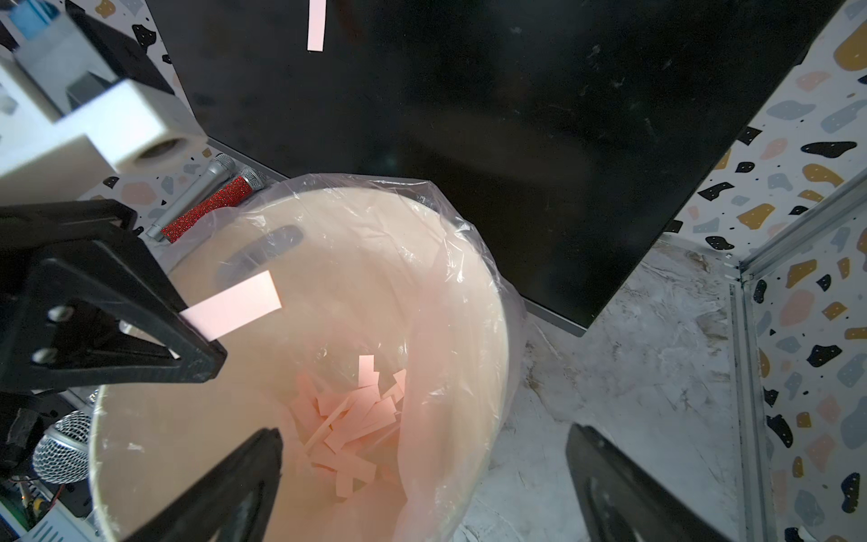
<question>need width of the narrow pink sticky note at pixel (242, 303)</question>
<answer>19 millimeters</answer>
